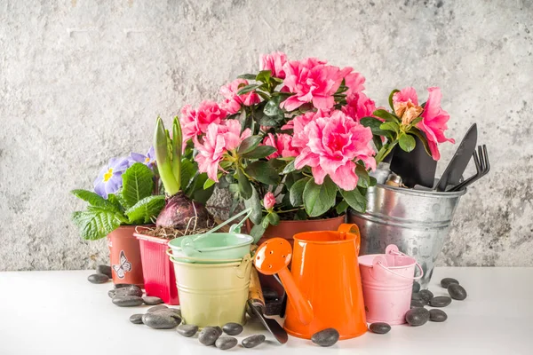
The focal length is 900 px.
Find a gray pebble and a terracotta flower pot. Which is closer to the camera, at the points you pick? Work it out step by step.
Gray pebble: at (160, 320), depth ≈ 124.3 cm
Terracotta flower pot: at (125, 256), depth ≈ 144.3 cm
Depths: 124.3 < 144.3
Closer to the camera: gray pebble
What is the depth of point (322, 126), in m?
1.225
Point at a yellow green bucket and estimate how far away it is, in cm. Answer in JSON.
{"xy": [213, 291], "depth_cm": 123.2}
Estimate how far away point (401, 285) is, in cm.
127.7
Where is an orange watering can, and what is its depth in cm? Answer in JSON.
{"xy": [318, 280], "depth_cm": 121.7}
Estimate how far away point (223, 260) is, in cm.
122.8
